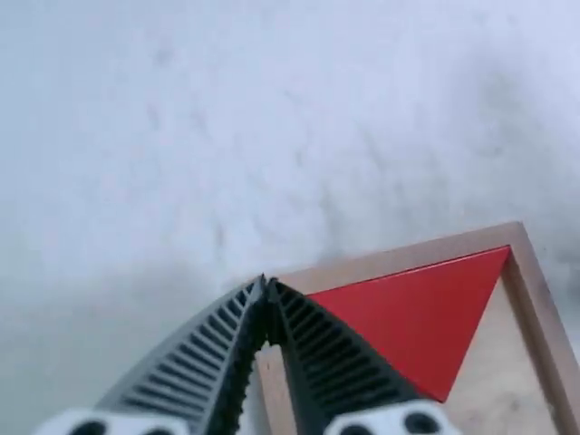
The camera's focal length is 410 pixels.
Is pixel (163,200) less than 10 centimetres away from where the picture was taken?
No
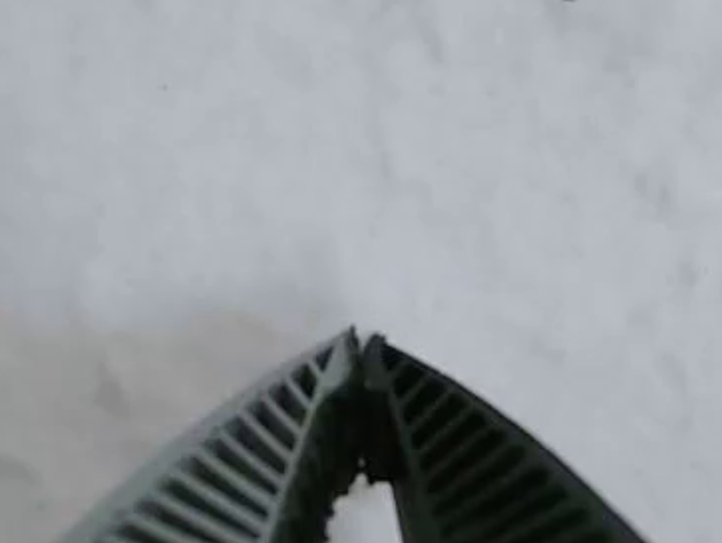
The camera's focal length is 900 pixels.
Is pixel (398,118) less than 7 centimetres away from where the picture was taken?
No
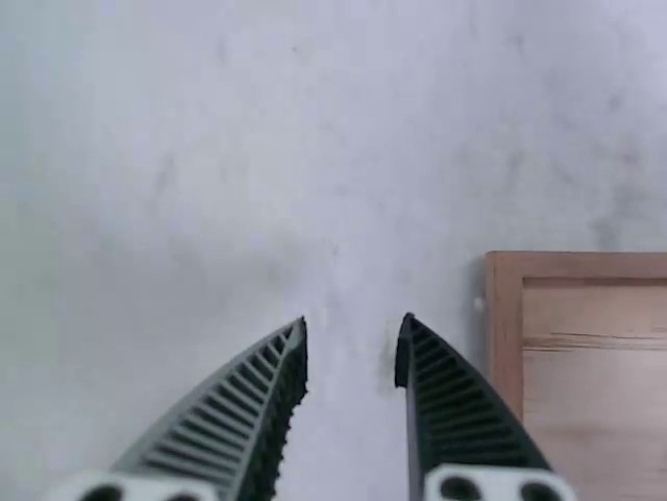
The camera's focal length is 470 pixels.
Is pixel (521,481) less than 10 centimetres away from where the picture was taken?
Yes
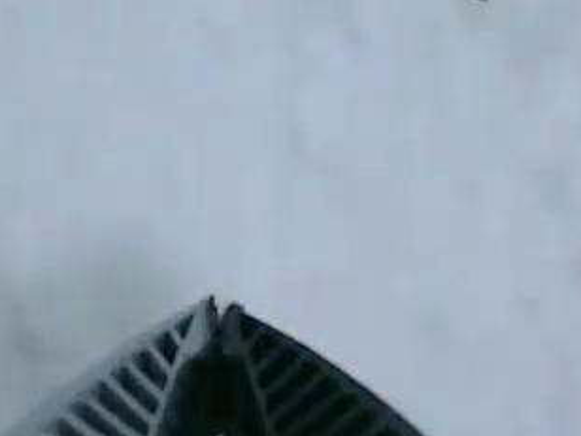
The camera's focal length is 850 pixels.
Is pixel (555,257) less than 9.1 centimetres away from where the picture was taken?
No
